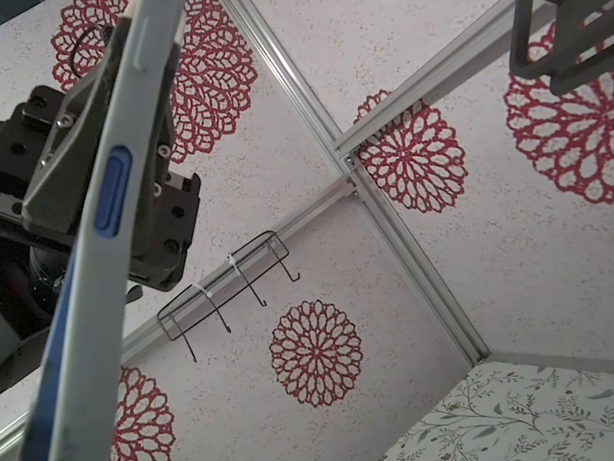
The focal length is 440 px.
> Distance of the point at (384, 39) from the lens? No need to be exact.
About 0.69 metres.
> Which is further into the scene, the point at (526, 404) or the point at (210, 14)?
The point at (210, 14).
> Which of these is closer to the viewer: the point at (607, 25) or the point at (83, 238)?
The point at (83, 238).
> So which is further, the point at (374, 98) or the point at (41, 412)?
The point at (374, 98).
